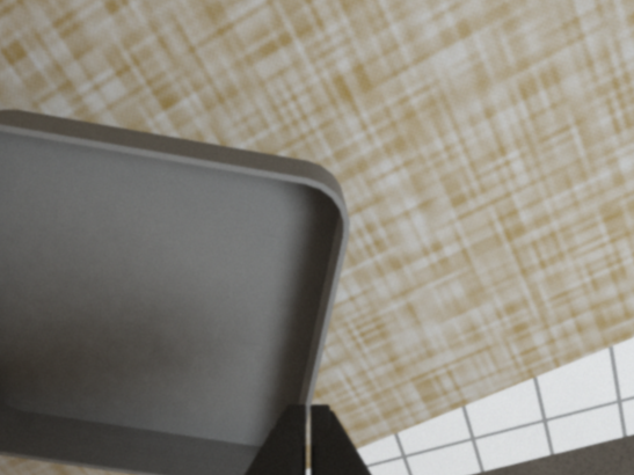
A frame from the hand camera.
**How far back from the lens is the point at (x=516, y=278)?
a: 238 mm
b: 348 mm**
a: 238 mm

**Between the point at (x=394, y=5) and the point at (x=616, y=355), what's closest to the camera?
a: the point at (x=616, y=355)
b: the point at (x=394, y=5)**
b: the point at (x=394, y=5)

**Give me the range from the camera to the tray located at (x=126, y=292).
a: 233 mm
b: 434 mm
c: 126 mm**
a: 233 mm

